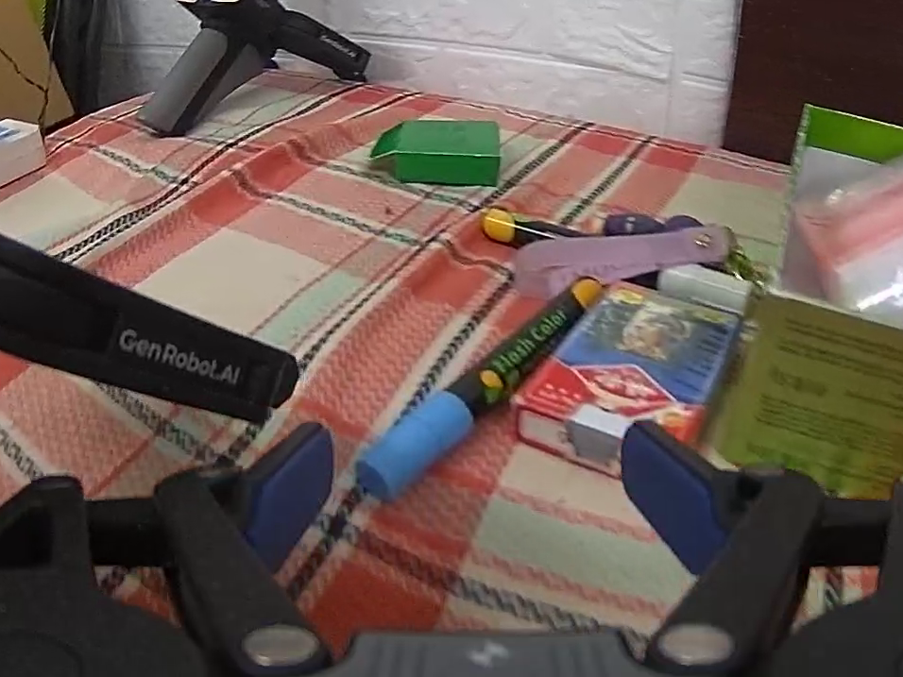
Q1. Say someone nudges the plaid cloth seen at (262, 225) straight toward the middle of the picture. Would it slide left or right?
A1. right

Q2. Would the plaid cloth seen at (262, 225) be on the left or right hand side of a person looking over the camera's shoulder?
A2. left

